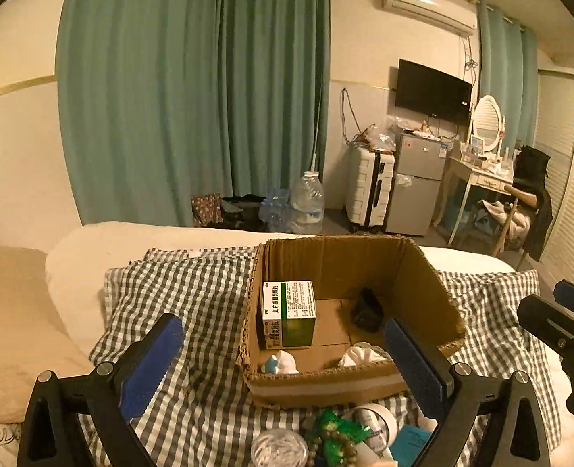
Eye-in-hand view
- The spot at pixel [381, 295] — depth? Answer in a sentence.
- Its depth is about 470 mm.
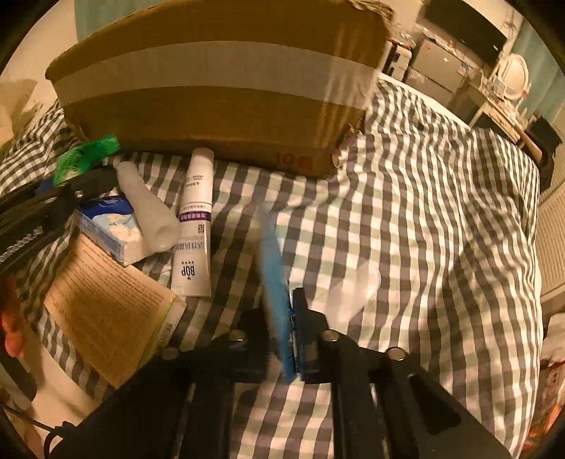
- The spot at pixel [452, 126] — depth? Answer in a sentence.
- Its depth is about 234 mm.
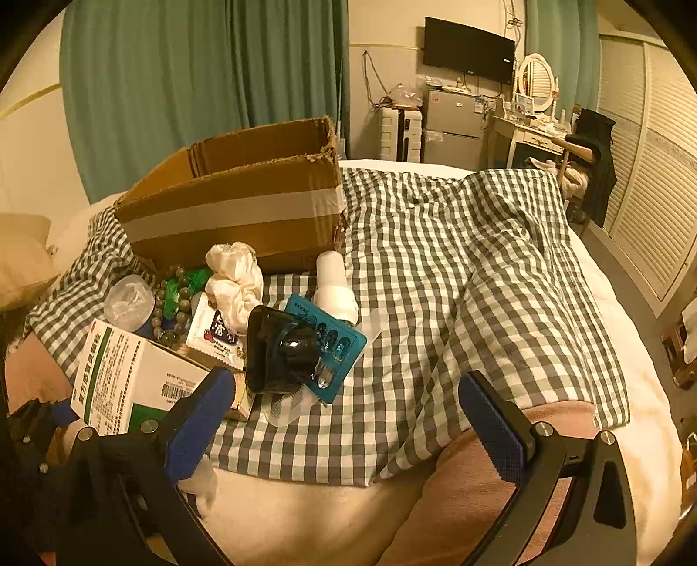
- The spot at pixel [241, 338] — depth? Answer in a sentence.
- Its depth is about 221 mm.
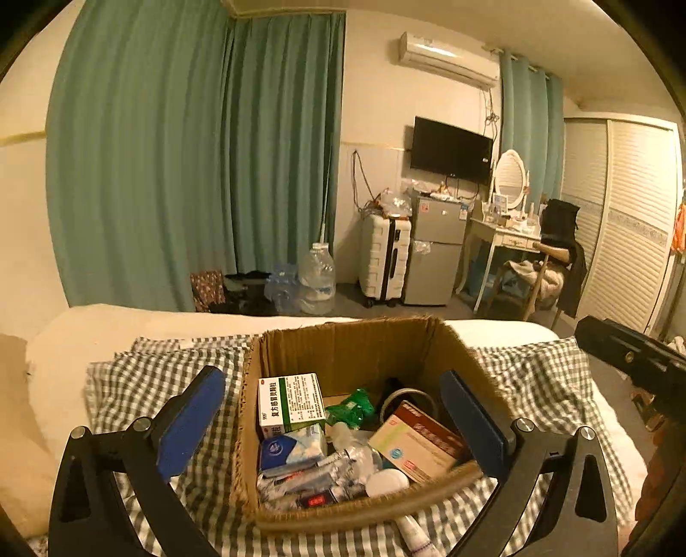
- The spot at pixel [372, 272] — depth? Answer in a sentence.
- Its depth is about 1796 mm.
